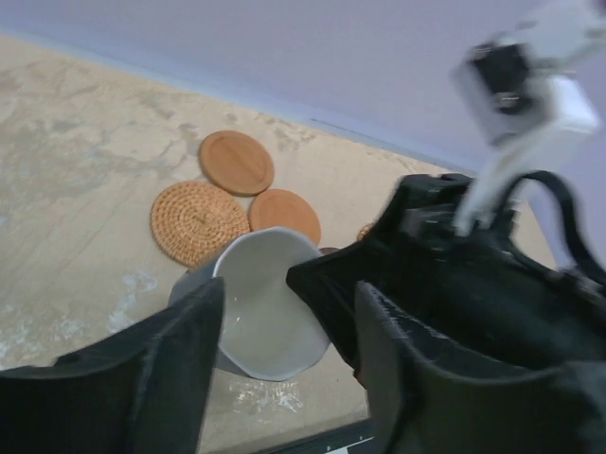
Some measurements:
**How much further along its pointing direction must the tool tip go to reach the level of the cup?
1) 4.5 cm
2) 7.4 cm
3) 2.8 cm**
1)

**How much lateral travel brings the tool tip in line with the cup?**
Left 2.0 cm

